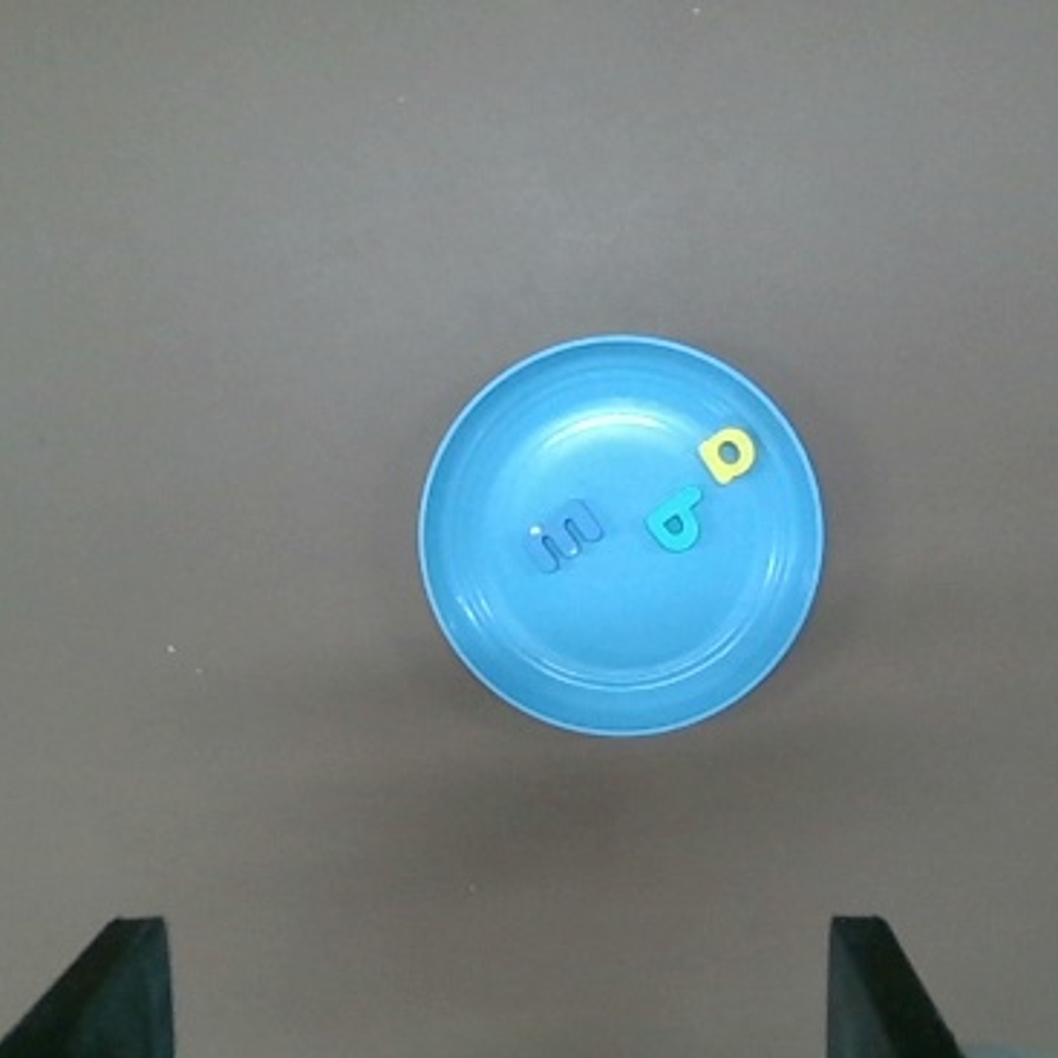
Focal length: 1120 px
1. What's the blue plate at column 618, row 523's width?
Just about 19.6cm.
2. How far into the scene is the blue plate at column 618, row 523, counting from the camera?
It's 56.0cm away.
